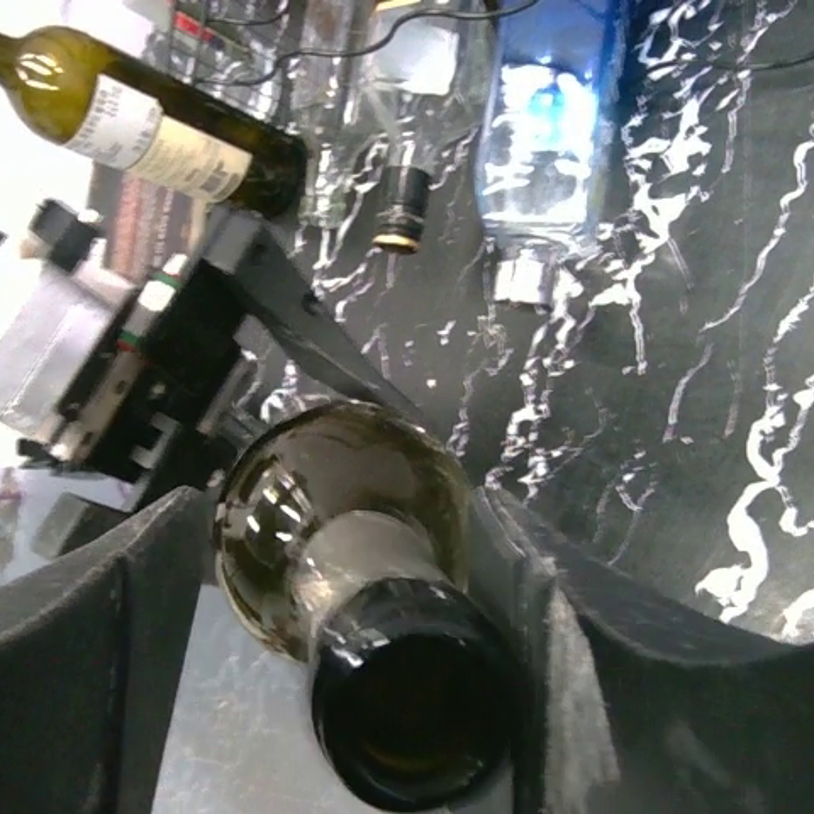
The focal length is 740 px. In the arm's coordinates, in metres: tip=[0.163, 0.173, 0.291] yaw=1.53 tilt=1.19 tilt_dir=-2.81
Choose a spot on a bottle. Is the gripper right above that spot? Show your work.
Bottle: at (97, 102)
Where the gripper would land: (747, 521)
Error right in the image: about -0.307 m
Error up in the image: about 0.270 m
Image right, in the arm's axes = (cos(yaw), sin(yaw)) = (cos(1.53), sin(1.53)) = (0.041, 0.999)
Image up, in the arm's axes = (-sin(yaw), cos(yaw)) = (-0.999, 0.041)
Move = error right * image right + error up * image up = -0.307 * (0.041, 0.999) + 0.270 * (-0.999, 0.041) = (-0.282, -0.296) m
New position = tip + move = (0.163, 0.173) + (-0.282, -0.296) = (-0.119, -0.123) m
Distance to move = sqrt((-0.282)^2 + (-0.296)^2) = 0.409 m
Lined up (within 0.02 m)? 0.409 >= 0.02, so no
